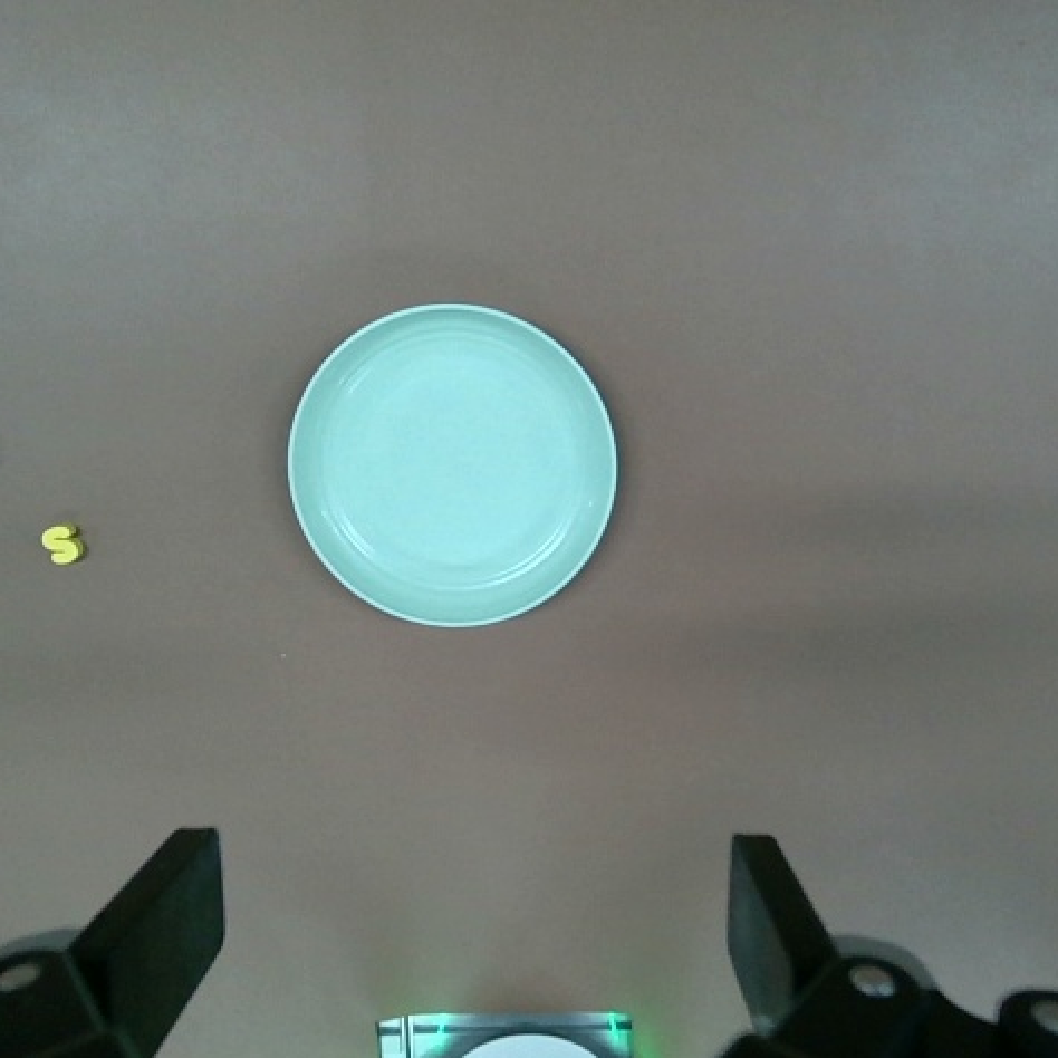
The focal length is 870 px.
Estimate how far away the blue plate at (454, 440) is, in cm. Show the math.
Physical size ≈ 19.8 cm
Edge pixels: (289, 465), (614, 465)
Size in the image = 614 - 289 = 325 px
Distance from the camera = focal length · physical size / size in the image = 870 · 19.8 / 325 = 53.0 cm
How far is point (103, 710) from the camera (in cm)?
59.0
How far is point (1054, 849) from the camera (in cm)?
63.4
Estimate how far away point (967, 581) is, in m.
0.576
